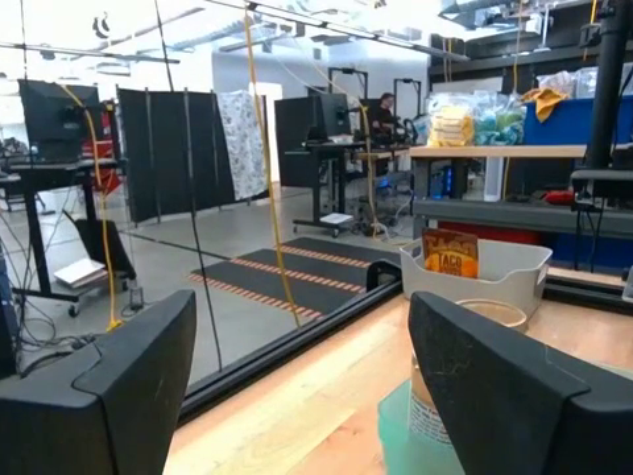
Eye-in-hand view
width of the brown packet at (450, 246) in scene: 2.9 in.
camera depth of the brown packet at (450, 246): 24.0 in.
